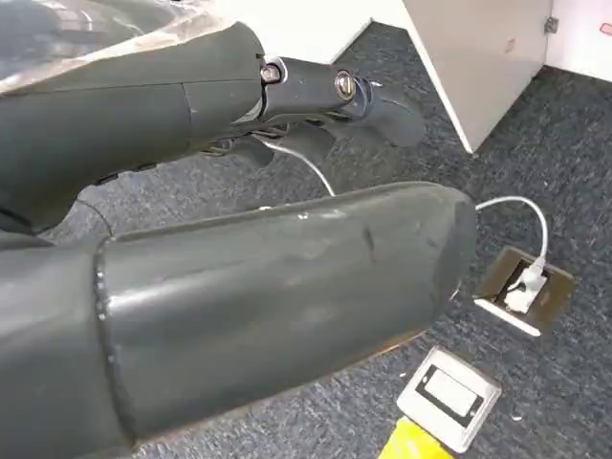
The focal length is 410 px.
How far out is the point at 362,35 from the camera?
3.570 ft

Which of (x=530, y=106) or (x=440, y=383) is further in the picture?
(x=530, y=106)

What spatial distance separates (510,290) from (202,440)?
59.1 cm

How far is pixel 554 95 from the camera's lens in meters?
0.79

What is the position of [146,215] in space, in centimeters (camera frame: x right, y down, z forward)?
(-40.4, -3.5, 105.6)

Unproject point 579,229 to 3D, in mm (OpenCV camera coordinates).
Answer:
(458, 1, 662)

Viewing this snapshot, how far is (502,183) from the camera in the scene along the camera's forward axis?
2.458ft

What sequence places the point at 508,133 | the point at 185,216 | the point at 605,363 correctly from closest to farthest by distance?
the point at 605,363 → the point at 508,133 → the point at 185,216

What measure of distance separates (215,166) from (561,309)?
813 millimetres

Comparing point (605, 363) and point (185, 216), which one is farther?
point (185, 216)

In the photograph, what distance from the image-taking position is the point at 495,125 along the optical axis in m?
0.81

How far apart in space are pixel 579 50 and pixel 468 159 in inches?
11.55

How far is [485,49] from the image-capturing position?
0.65 m

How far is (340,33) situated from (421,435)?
97.2 centimetres

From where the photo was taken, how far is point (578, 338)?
1.936ft

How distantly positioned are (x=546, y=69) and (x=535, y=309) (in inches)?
20.49

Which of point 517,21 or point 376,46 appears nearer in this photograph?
point 517,21

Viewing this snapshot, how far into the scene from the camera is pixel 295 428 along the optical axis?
68.1 cm

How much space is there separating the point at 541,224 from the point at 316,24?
779 millimetres

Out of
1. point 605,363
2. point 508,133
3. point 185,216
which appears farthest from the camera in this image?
point 185,216

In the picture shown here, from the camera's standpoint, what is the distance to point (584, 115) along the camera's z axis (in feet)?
2.47

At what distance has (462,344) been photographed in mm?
646

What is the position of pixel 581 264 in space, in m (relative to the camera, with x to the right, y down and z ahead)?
(0.443, 0.056, 0.635)
